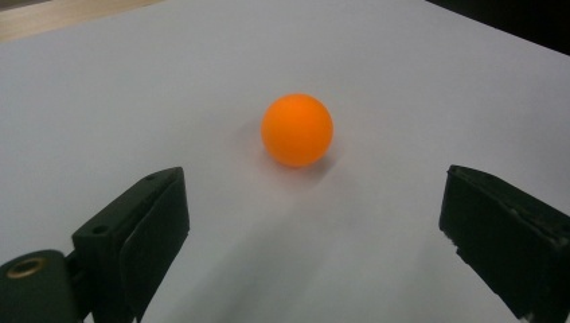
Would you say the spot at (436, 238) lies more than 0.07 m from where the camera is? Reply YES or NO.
YES.

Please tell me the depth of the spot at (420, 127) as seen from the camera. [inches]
The camera is separated from the spot at (420, 127) by 8.2 in.

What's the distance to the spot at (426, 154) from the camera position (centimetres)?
The distance from the camera to the spot at (426, 154) is 19.2 cm.

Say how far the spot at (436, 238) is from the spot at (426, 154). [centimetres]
Measured in 3D, the distance from the spot at (436, 238) to the spot at (426, 154) is 6.1 cm.

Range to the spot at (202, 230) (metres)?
Measured from the camera, the spot at (202, 230) is 0.144 m away.

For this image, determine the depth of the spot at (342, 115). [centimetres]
The spot at (342, 115) lies at roughly 20.7 cm from the camera.

